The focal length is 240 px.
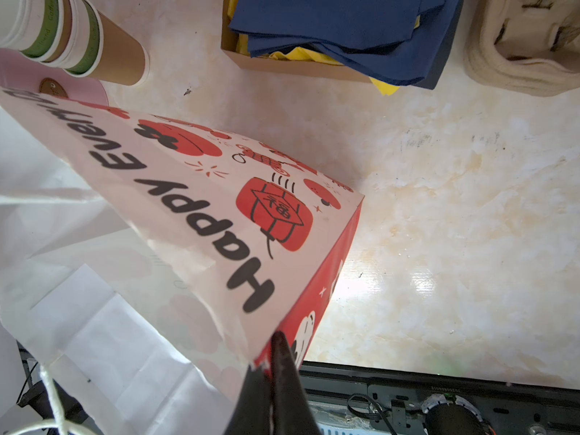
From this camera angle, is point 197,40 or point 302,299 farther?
point 197,40

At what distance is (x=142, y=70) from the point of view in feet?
1.16

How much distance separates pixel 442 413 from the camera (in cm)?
33.7

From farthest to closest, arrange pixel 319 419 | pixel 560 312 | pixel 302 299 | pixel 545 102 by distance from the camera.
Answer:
pixel 319 419 → pixel 560 312 → pixel 545 102 → pixel 302 299

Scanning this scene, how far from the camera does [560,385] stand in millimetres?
326

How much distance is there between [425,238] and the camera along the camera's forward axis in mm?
327

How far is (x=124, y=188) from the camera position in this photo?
0.08 m

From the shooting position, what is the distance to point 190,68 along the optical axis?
349 millimetres

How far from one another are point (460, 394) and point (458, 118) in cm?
32.8

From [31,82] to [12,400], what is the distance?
737 millimetres

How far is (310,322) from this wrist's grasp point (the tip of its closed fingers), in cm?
2.8

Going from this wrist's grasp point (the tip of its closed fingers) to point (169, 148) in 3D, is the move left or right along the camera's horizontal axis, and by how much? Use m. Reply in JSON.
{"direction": "left", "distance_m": 0.052}

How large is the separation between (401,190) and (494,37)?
15.6 centimetres

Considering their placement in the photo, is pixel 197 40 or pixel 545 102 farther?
pixel 197 40

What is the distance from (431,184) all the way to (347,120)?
0.13 metres

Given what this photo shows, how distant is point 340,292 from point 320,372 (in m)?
0.13

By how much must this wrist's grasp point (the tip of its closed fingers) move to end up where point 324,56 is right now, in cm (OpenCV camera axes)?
(4.4, -20.6, 15.9)

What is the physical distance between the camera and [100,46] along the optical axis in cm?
27.6

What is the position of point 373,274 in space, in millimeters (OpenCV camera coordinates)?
(113, 72, 350)

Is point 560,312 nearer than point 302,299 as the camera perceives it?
No

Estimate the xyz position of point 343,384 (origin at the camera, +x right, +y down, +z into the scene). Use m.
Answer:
(0.079, 0.236, 0.389)

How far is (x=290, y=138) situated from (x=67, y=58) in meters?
0.28

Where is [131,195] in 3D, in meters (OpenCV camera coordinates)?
(-0.054, -0.007, 0.079)

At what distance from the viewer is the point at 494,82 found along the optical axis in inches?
9.19

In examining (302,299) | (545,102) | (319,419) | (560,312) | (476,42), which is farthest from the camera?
(319,419)

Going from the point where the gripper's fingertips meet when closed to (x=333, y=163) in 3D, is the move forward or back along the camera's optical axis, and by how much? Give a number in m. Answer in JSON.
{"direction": "forward", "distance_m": 0.236}

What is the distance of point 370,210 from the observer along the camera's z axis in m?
0.33
